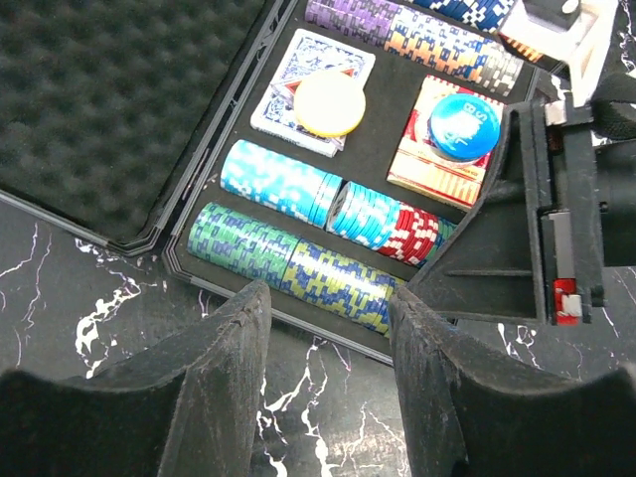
How far does the spot at pixel (607, 310) sit from the spot at pixel (179, 249) in millimeters?
=> 342
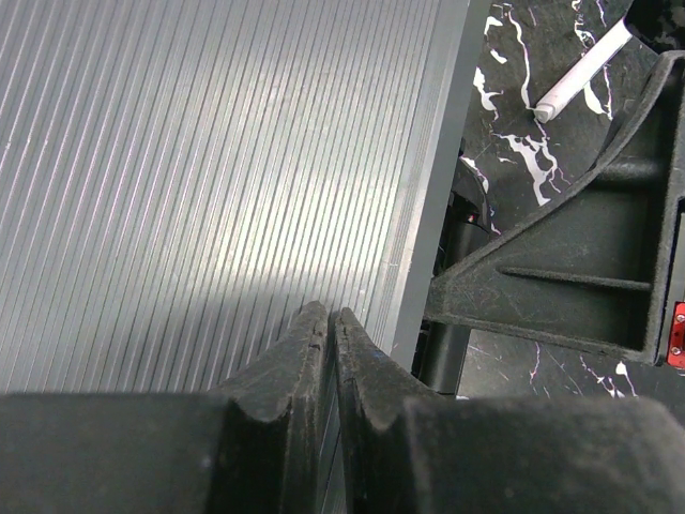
How far does the spot at pixel (498, 306) sit from the spot at pixel (294, 285) in millimeters?
=> 76
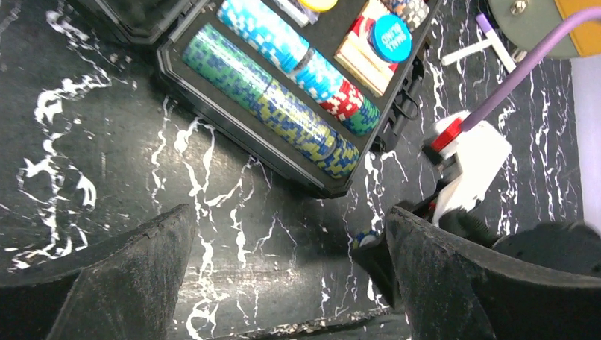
How far does the spot at pixel (241, 171) sit from the spot at pixel (148, 276) in millimeters?
=> 226
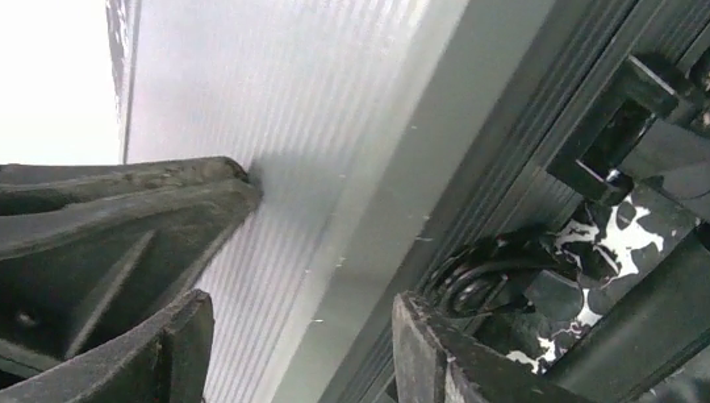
How far does the spot at pixel (143, 246) sit from the spot at pixel (446, 58) in millimeters?
=> 112
